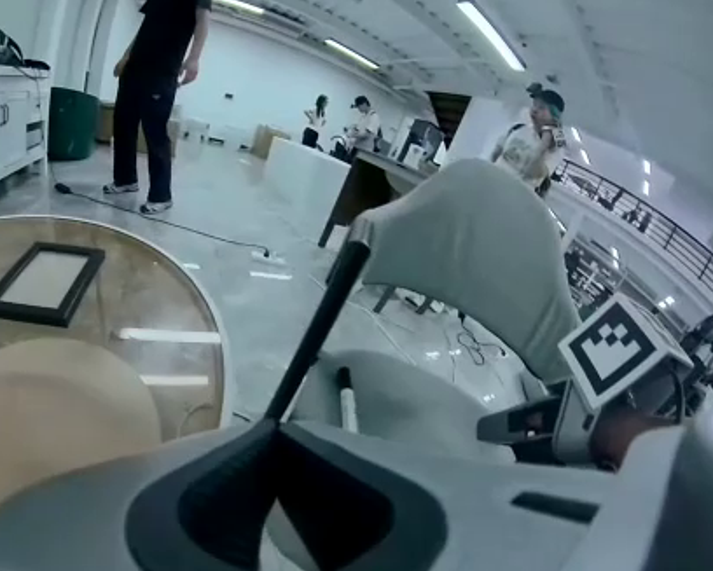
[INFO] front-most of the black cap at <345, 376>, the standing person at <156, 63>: black cap
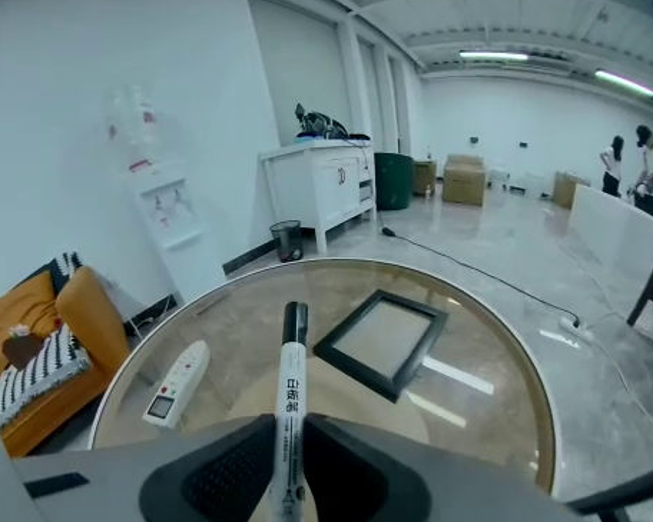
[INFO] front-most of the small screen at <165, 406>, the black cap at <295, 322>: black cap
